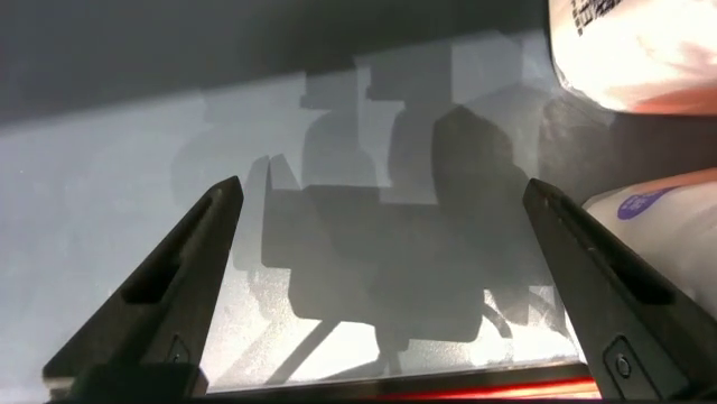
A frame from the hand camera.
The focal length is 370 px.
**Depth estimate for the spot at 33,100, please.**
17 cm

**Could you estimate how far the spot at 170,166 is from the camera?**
17 cm

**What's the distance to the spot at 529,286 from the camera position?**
15 cm

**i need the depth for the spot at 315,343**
15 cm

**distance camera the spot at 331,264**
16 cm

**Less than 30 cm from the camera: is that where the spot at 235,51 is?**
yes

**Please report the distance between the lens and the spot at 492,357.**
15 cm

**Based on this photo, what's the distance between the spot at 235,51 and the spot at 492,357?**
17 cm

